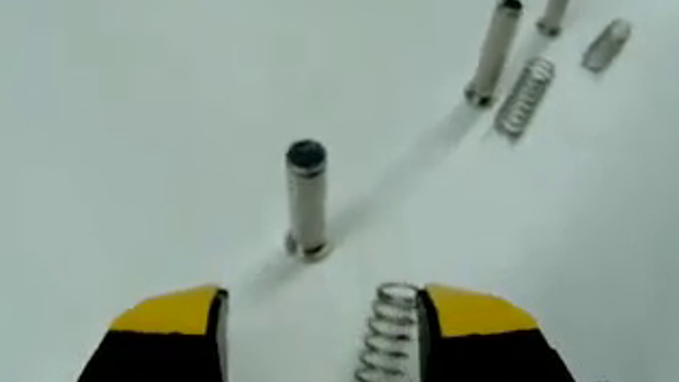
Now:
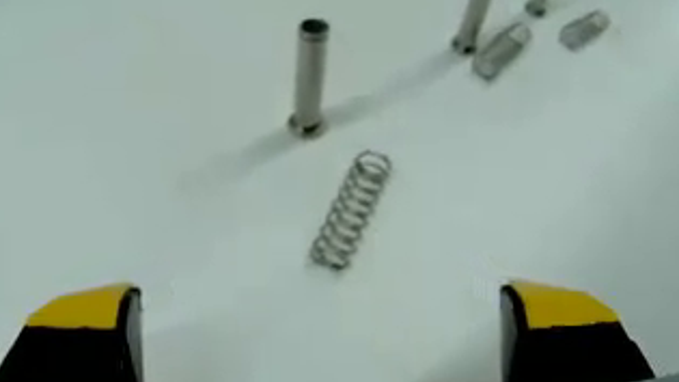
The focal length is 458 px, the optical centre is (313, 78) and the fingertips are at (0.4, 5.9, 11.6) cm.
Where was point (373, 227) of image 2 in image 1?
[409, 375]
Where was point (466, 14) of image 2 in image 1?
[482, 61]
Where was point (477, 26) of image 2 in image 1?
[496, 75]
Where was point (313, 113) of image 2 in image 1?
[316, 238]
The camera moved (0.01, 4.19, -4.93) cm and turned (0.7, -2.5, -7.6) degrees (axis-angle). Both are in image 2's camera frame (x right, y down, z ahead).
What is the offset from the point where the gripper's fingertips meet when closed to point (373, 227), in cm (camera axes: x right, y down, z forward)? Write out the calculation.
Same point in image 1: (409, 375)
Lens distortion: too large to triangulate
Depth ≈ 17.7 cm
Right of the camera ≈ 2.4 cm
Down from the camera ≈ 6.0 cm
Offset = (right, down, depth) − fingertips = (2.4, 6.0, 17.7) − (0.4, 5.9, 11.6) = (2.0, 0.1, 6.1) cm
Between the fingers? no
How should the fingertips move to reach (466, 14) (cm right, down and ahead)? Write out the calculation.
Same point in image 1: (482, 61)
Lens distortion: small
Without the rotation = (482, 61) rotated by (-0.7, 2.5, 7.6) degrees = (505, 91)
Parallax in y = 91 − 14 = 77 px
Pixels from centre = 91 − 78 = 13 px
Depth = (focal length × move down − pixels from centre × move ahead) / parallax = (458 × 4.19 − 13 × (-4.93)) / 77 = (1919.02 − (-64.09)) / 77 = 1983.11 / 77 = 25.8 cm
Right of the camera ≈ 9.0 cm
Down from the camera ≈ -3.8 cm
Offset = (right, down, depth) − fingertips = (9.0, -3.8, 25.8) − (0.4, 5.9, 11.6) = (8.6, -9.7, 14.2) cm
Between the fingers? no
